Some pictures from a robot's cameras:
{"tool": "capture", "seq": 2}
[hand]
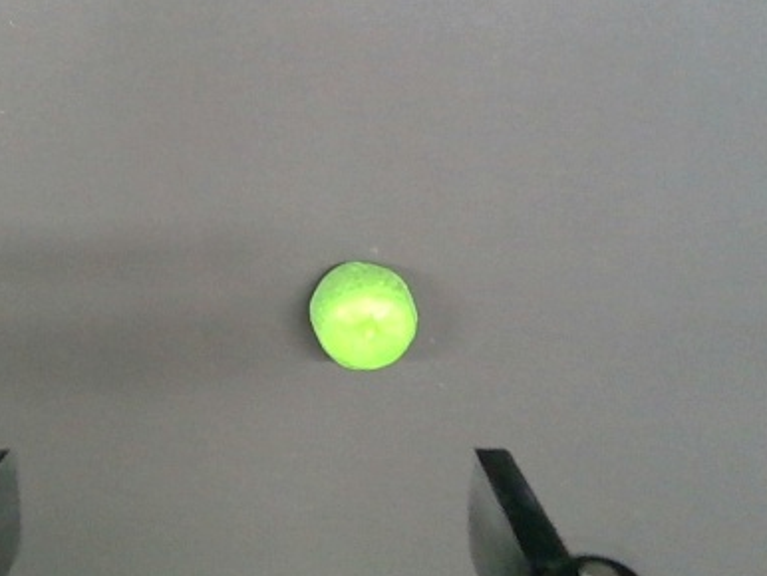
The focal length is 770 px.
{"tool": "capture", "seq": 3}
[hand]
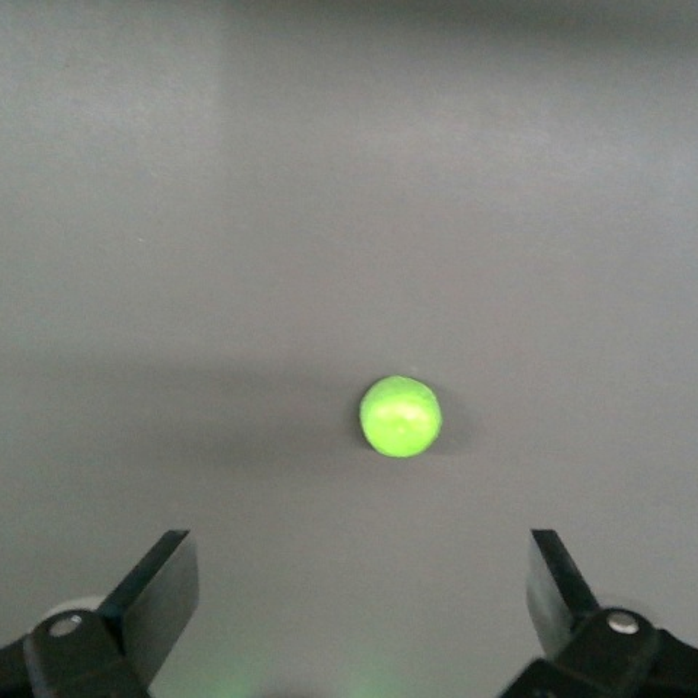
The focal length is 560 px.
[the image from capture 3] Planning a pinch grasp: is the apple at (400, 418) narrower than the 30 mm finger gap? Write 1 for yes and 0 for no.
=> 0
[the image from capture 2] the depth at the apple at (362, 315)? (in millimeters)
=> 523
